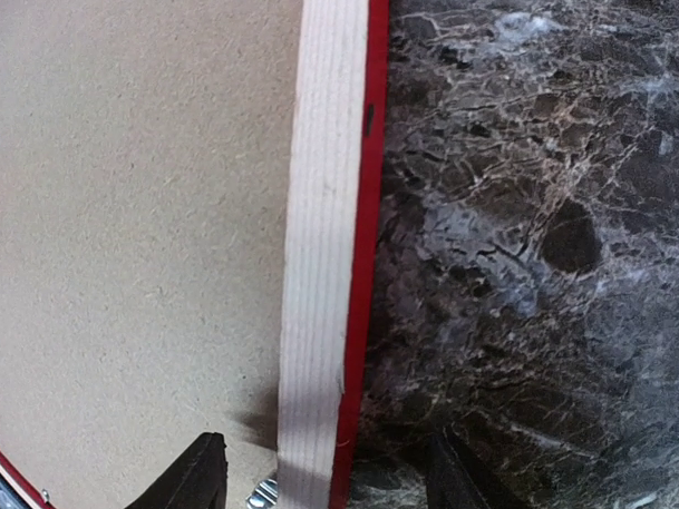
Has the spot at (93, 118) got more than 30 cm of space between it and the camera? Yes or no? No
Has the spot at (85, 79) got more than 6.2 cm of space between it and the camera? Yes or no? Yes
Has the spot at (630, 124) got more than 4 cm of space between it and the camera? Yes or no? Yes
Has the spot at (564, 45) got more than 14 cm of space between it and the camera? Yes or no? No
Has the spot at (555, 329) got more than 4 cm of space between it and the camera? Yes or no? Yes
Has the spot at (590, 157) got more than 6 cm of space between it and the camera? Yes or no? Yes
